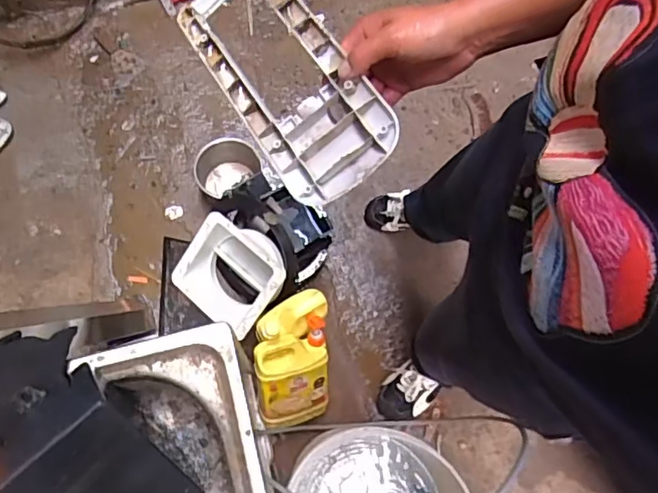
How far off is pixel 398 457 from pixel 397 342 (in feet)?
0.985

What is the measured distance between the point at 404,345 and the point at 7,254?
957 millimetres

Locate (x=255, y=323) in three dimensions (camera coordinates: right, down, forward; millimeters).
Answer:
(-152, 153, 1160)

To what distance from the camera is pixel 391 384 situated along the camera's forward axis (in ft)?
4.246

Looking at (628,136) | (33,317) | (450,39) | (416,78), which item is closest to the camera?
(628,136)

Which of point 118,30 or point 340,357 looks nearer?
point 340,357

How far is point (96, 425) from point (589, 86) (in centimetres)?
47.2

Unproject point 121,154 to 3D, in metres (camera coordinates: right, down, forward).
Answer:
(-0.555, -0.246, 1.463)

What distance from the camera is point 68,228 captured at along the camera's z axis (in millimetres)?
1349

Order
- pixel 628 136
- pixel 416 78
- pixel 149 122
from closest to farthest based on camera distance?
1. pixel 628 136
2. pixel 416 78
3. pixel 149 122

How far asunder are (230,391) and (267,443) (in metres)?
0.720

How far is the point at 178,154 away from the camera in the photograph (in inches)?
57.33

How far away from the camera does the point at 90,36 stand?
5.198ft

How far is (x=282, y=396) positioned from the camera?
117.9 centimetres

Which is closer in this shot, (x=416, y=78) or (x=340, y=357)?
(x=416, y=78)

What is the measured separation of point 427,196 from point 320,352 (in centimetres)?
39.6

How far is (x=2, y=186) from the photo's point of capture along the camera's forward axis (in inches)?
52.94

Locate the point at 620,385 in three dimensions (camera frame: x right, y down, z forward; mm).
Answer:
(117, 56, 248)

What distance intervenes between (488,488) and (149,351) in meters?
0.954

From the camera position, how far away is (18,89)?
1.460m

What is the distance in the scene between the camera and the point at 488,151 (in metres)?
0.833

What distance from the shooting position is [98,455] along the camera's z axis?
0.524 metres

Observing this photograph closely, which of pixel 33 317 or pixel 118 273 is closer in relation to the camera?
pixel 33 317
